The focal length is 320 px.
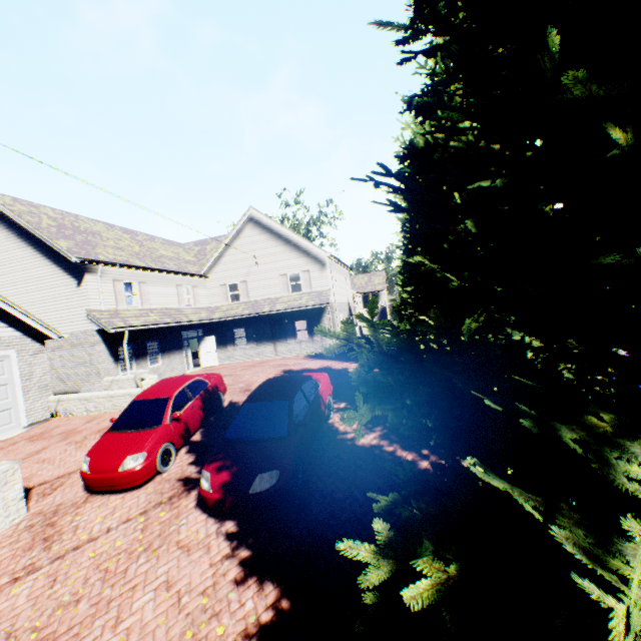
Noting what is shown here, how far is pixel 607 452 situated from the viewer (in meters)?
1.42

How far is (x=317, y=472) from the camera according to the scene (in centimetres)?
721

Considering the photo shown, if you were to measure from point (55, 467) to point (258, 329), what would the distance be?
16.0 m

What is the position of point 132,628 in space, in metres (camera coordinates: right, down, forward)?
(-2.65, 4.34, 4.52)

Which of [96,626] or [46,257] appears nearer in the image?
[96,626]

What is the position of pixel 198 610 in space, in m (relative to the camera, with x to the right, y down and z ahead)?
(-1.75, 4.17, 4.61)

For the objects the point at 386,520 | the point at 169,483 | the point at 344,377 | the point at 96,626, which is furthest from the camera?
the point at 344,377

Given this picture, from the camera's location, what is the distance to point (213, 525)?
20.3ft

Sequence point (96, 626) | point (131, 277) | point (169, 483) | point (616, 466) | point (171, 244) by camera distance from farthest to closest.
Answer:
point (171, 244)
point (131, 277)
point (169, 483)
point (96, 626)
point (616, 466)

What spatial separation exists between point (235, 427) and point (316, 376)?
285cm

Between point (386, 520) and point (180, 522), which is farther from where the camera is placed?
point (180, 522)

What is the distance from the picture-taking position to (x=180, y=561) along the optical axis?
216 inches

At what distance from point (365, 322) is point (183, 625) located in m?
5.26

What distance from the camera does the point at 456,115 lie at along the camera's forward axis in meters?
1.87

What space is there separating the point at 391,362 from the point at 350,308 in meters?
28.4

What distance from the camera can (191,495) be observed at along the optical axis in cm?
717

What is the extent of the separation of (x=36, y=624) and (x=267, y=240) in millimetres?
21855

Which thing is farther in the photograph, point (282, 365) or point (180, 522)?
point (282, 365)

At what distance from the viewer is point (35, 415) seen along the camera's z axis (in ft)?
42.1

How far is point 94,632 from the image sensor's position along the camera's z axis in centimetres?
455

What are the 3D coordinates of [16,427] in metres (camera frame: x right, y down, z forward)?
(-11.58, 4.06, 12.21)

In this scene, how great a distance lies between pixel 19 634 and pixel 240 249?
22.3 m

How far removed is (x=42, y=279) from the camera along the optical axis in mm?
16359
